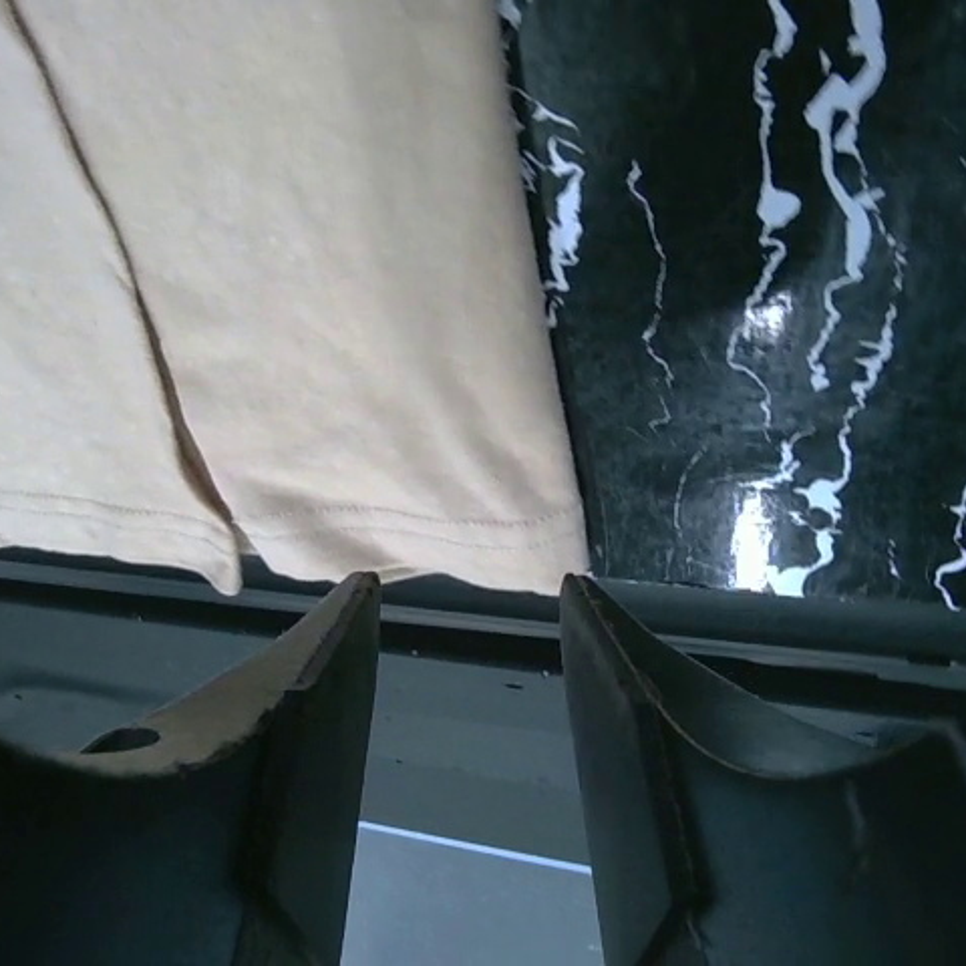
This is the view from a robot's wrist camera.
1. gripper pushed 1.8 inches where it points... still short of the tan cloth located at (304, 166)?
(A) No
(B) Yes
B
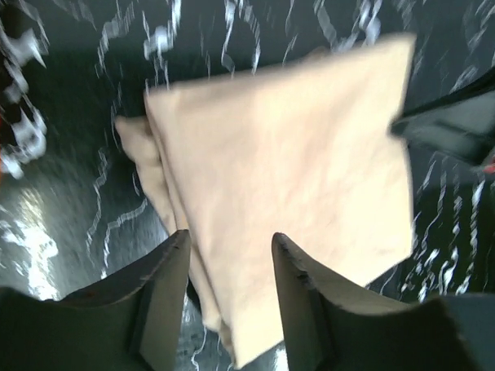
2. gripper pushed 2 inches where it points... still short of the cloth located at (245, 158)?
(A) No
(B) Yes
B
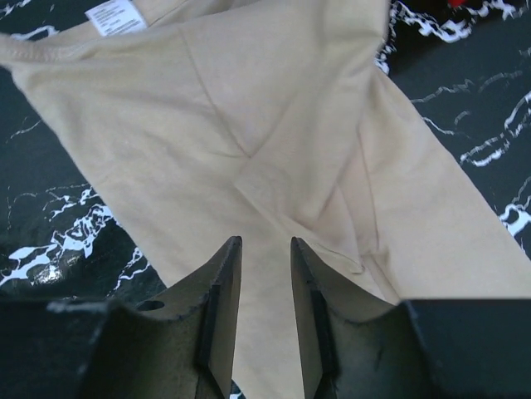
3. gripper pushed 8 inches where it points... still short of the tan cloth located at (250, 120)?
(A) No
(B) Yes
A
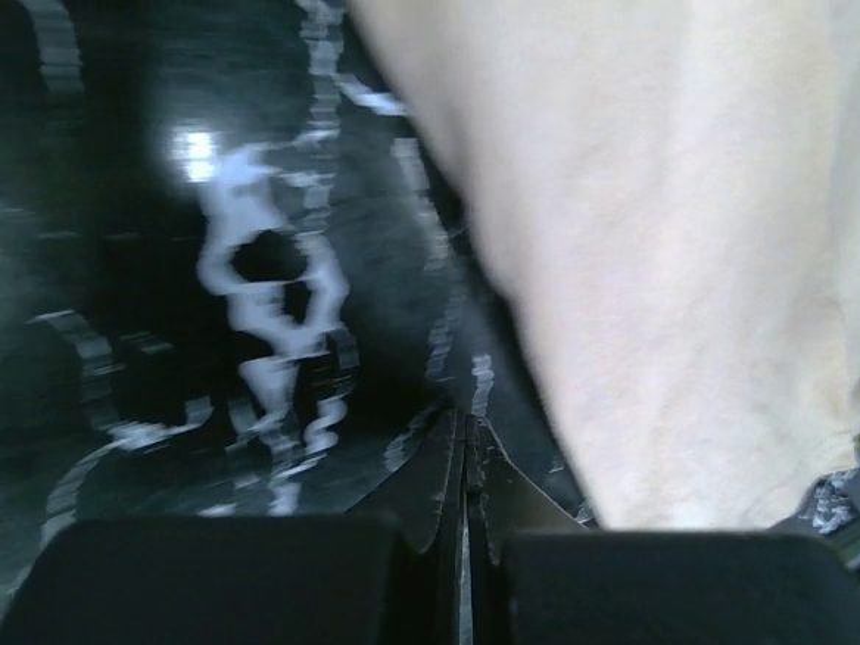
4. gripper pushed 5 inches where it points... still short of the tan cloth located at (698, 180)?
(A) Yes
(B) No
B
